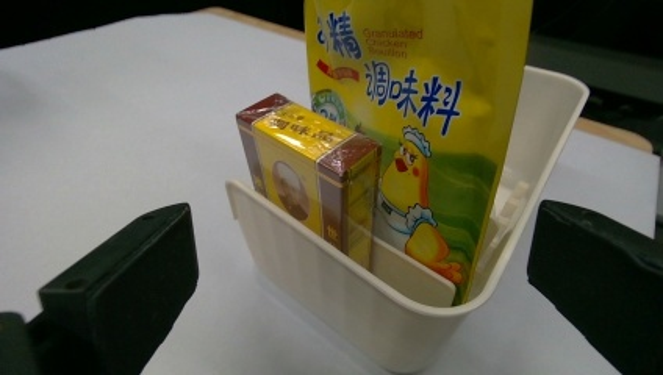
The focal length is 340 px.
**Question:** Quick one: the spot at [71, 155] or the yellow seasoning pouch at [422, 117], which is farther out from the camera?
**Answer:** spot at [71, 155]

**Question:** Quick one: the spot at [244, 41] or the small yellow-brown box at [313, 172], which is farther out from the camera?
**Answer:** spot at [244, 41]

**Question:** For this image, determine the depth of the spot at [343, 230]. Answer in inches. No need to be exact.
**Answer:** 6

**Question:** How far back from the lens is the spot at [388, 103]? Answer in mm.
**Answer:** 152

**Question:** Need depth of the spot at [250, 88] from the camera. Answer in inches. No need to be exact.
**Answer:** 16

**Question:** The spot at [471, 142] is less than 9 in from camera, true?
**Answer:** Yes.

